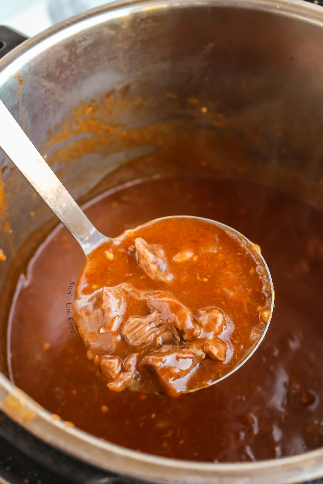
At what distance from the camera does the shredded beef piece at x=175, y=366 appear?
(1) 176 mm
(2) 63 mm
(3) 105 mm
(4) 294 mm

4

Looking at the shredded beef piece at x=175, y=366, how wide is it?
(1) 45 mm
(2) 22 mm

2

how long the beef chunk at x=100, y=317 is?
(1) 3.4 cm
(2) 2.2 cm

1

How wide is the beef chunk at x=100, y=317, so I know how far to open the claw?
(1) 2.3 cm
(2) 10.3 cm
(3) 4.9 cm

1

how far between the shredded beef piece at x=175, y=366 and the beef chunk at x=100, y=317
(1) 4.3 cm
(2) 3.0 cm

1

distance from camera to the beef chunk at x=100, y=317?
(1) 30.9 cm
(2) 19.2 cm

1

